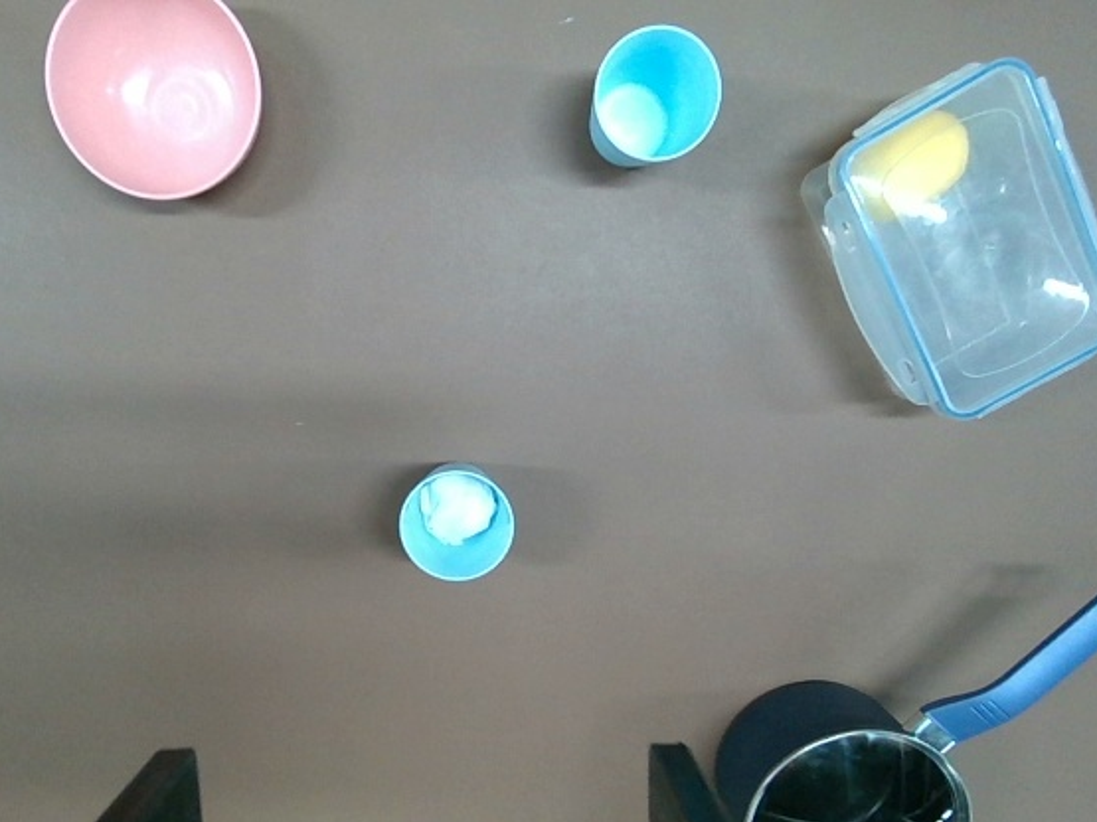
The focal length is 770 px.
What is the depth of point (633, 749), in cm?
64.2
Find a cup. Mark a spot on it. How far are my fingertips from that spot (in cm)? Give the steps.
Where the fingertips would meet: pixel (426, 755), depth ≈ 16.4 cm
Cup: pixel (659, 83), depth ≈ 51.3 cm
Ahead = object depth − fingertip depth = 51.3 − 16.4 = 34.9 cm
Right of the fingertips ≈ 13.4 cm
Down from the fingertips ≈ -32.6 cm
Straight-line distance = √(ahead² + right² + down²) = √(34.9² + 13.4² + (-32.6)²) = 49.6 cm
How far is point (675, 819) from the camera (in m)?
0.127
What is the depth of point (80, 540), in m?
0.597
